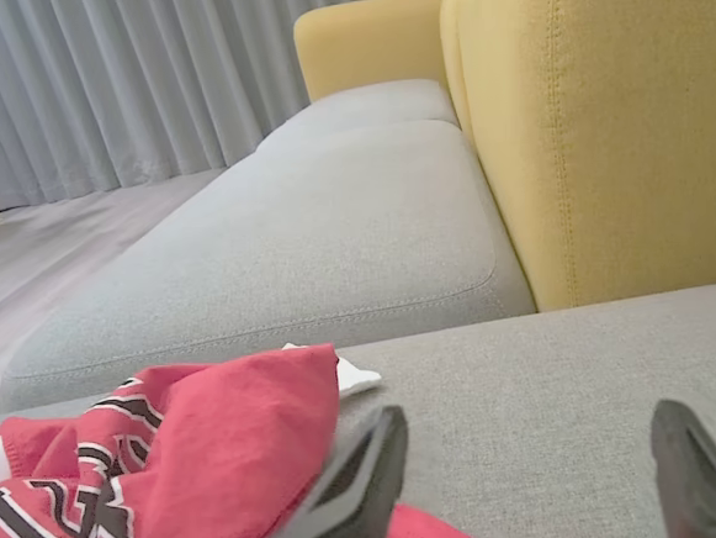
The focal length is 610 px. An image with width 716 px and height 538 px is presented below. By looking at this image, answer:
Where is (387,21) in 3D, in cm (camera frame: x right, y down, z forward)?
(14.0, -99.8, 272.1)

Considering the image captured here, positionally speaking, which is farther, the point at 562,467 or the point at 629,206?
the point at 629,206

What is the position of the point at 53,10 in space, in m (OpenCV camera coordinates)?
(-1.484, -1.274, 3.758)

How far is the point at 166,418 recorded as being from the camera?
26.7 centimetres

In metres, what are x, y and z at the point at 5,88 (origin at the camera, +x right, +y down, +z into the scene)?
(-1.802, -0.917, 3.917)

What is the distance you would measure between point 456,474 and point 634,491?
82 millimetres

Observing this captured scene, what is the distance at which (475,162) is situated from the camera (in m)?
1.209

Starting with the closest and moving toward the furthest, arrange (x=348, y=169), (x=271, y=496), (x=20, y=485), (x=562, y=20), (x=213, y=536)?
(x=213, y=536) < (x=271, y=496) < (x=20, y=485) < (x=562, y=20) < (x=348, y=169)

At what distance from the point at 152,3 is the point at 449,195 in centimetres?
326.2

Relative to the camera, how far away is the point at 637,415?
0.911ft

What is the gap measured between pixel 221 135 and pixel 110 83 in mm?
593

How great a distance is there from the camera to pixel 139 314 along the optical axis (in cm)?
70.1

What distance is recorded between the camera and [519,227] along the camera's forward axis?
0.674m

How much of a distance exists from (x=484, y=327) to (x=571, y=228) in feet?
0.507

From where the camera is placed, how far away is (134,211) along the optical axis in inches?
127.95

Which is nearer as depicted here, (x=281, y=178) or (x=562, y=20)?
(x=562, y=20)

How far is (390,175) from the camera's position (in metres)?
1.010

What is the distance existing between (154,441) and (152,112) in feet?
12.757

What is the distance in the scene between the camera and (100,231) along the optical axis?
302.5cm

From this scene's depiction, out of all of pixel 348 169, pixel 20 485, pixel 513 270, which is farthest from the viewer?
pixel 348 169

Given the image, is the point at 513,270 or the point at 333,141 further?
the point at 333,141

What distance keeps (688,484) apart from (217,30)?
3.904 m

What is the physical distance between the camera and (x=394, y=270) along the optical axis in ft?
2.144
